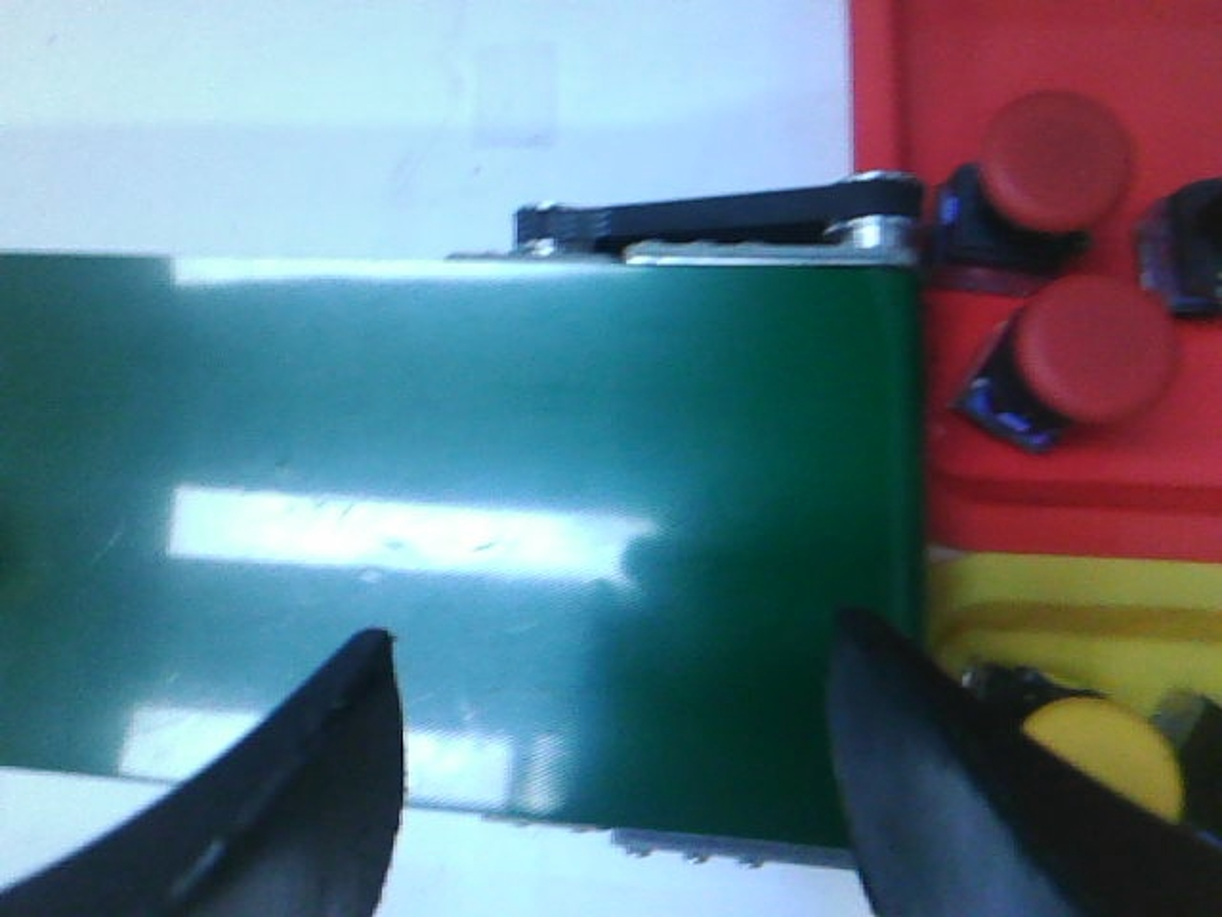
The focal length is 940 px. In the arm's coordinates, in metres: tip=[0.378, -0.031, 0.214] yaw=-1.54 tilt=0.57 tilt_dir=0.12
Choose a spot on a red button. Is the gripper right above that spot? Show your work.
Red button: at (1058, 151)
Spot straight below the gripper: (656, 661)
Gap right in the image ≈ 0.107 m
Gap up in the image ≈ 0.126 m
Image right, in the arm's axes = (cos(yaw), sin(yaw)) = (cos(-1.54), sin(-1.54)) = (0.031, -1.000)
Image up, in the arm's axes = (-sin(yaw), cos(yaw)) = (1.000, 0.031)
Move = gap right · image right + gap up · image up = 0.107 · (0.031, -1.000) + 0.126 · (1.000, 0.031) = (0.129, -0.103) m
New position = tip + move = (0.378, -0.031) + (0.129, -0.103) = (0.507, -0.134) m
Length of the move = √(0.129² + (-0.103)²) = 0.165 m
Lined up (within 0.02 m)? 0.165 ≥ 0.02, so no
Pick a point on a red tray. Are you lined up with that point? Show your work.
Red tray: at (1135, 488)
Spot straight below the gripper: (656, 661)
Gap right in the image ≈ 0.150 m
Gap up in the image ≈ 0.049 m
Image right, in the arm's axes = (cos(yaw), sin(yaw)) = (cos(-1.54), sin(-1.54)) = (0.031, -1.000)
Image up, in the arm's axes = (-sin(yaw), cos(yaw)) = (1.000, 0.031)
Move = gap right · image right + gap up · image up = 0.150 · (0.031, -1.000) + 0.049 · (1.000, 0.031) = (0.054, -0.148) m
New position = tip + move = (0.378, -0.031) + (0.054, -0.148) = (0.432, -0.179) m
Length of the move = √(0.054² + (-0.148)²) = 0.158 m
Lined up (within 0.02 m)? 0.158 ≥ 0.02, so no
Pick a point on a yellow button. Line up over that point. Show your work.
Yellow button: at (1104, 740)
Spot straight below the gripper: (656, 661)
Gap right in the image ≈ 0.103 m
Gap up in the image ≈ -0.019 m
Image right, in the arm's axes = (cos(yaw), sin(yaw)) = (cos(-1.54), sin(-1.54)) = (0.031, -1.000)
Image up, in the arm's axes = (-sin(yaw), cos(yaw)) = (1.000, 0.031)
Move = gap right · image right + gap up · image up = 0.103 · (0.031, -1.000) + (-0.019) · (1.000, 0.031) = (-0.016, -0.104) m
New position = tip + move = (0.378, -0.031) + (-0.016, -0.104) = (0.362, -0.135) m
Length of the move = √((-0.016)² + (-0.104)²) = 0.105 m
Lined up already (within 0.02 m)? 0.105 ≥ 0.02, so no
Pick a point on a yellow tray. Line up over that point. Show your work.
Yellow tray: at (1121, 629)
Spot straight below the gripper: (656, 661)
Gap right in the image ≈ 0.140 m
Gap up in the image ≈ 0.006 m
Image right, in the arm's axes = (cos(yaw), sin(yaw)) = (cos(-1.54), sin(-1.54)) = (0.031, -1.000)
Image up, in the arm's axes = (-sin(yaw), cos(yaw)) = (1.000, 0.031)
Move = gap right · image right + gap up · image up = 0.140 · (0.031, -1.000) + 0.006 · (1.000, 0.031) = (0.010, -0.140) m
New position = tip + move = (0.378, -0.031) + (0.010, -0.140) = (0.388, -0.171) m
Length of the move = √(0.010² + (-0.140)²) = 0.140 m
Lined up already (within 0.02 m)? 0.140 ≥ 0.02, so no
